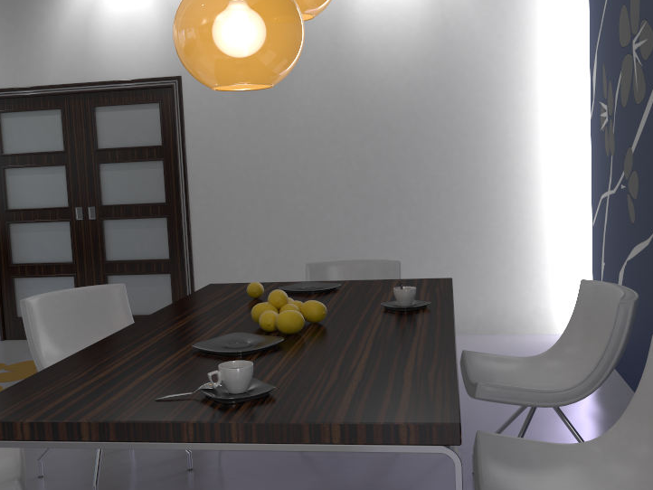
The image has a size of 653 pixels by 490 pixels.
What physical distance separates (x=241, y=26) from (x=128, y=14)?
4539 mm

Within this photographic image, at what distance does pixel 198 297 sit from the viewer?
3.35 m

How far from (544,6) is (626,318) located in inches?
141

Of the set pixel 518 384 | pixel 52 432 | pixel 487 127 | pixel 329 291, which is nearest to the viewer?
pixel 52 432

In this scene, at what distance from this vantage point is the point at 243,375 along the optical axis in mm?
1821

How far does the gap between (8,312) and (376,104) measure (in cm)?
347

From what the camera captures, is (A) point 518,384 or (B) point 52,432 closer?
(B) point 52,432

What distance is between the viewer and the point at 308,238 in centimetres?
615

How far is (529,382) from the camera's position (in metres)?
3.03

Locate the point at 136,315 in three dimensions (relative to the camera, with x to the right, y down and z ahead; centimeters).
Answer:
(-154, 57, 646)

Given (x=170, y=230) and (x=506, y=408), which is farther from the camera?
(x=170, y=230)

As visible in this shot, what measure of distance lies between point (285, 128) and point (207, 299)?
302cm

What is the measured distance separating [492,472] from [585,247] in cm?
404

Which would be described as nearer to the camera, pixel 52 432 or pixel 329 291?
pixel 52 432

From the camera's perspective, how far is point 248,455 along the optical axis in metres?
3.68

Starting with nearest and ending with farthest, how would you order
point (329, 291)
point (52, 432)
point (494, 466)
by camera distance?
point (52, 432), point (494, 466), point (329, 291)

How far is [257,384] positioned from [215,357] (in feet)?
1.26

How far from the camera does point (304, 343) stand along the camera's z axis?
238 centimetres

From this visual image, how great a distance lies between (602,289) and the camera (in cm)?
312

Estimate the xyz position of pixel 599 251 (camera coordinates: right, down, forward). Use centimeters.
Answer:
(179, 4, 531)

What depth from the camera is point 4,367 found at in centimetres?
563

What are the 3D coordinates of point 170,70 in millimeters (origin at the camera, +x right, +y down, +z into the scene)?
(-1205, -1344, 6175)

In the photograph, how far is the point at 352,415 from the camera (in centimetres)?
167
